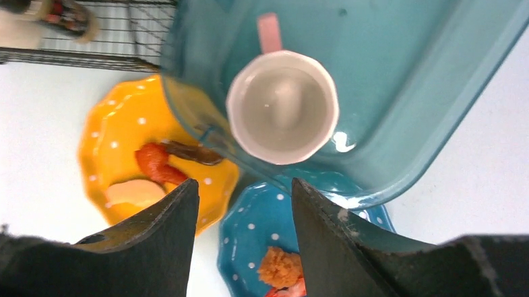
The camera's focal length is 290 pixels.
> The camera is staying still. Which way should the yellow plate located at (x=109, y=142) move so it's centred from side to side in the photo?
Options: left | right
right
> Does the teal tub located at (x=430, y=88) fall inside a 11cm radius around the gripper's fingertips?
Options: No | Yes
No
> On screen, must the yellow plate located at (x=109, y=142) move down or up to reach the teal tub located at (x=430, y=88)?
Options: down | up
up
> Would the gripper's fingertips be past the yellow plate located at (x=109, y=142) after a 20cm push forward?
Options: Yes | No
Yes
